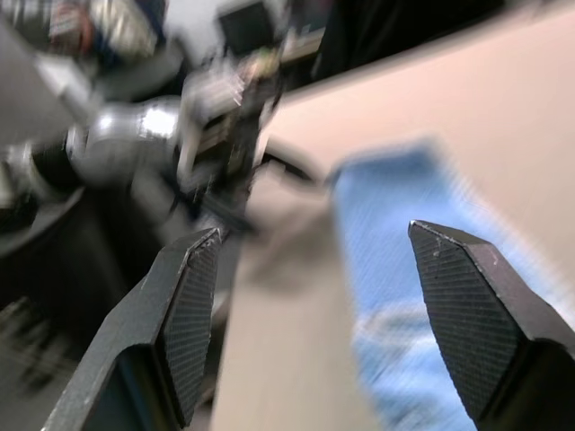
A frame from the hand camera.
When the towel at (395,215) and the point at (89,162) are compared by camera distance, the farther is the point at (89,162).
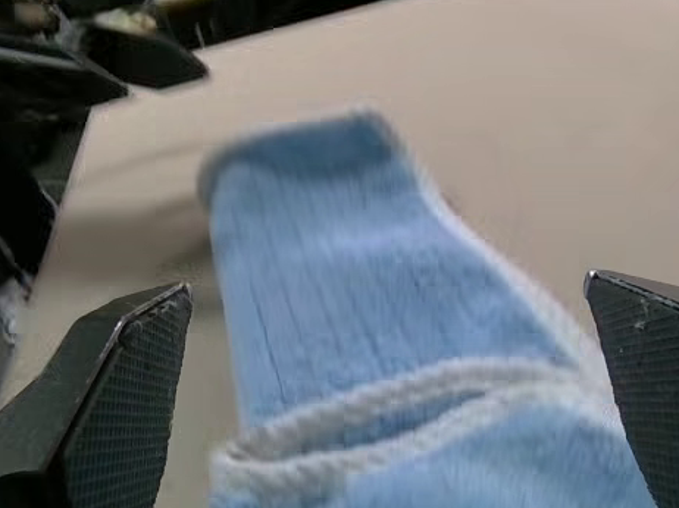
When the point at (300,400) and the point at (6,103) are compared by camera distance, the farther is the point at (6,103).
